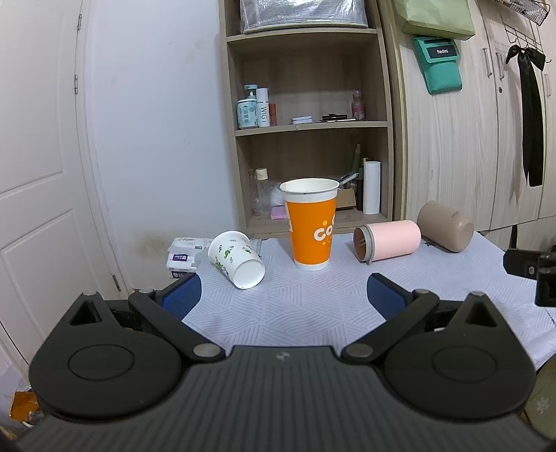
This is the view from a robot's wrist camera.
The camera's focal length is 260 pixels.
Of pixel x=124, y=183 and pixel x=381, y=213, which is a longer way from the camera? pixel x=124, y=183
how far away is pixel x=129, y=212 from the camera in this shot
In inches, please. 47.6
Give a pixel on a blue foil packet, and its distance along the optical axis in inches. Not in frame
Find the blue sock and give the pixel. No blue sock in view
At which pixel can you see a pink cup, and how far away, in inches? x=387, y=241, 15.6 inches
